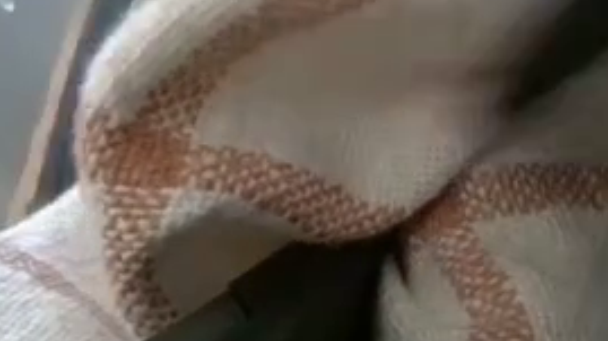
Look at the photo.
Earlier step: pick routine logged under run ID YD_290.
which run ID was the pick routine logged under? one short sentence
The pick routine was logged under run ID YD_290.

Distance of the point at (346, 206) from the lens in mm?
Around 89 millimeters.

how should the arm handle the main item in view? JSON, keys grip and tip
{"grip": "pinch a single fold", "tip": "lift slowly so it doesn't snag or bunch up"}

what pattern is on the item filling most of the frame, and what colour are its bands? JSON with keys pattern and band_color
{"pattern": "crossing woven bands", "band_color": "brown"}

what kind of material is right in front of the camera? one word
Fabric

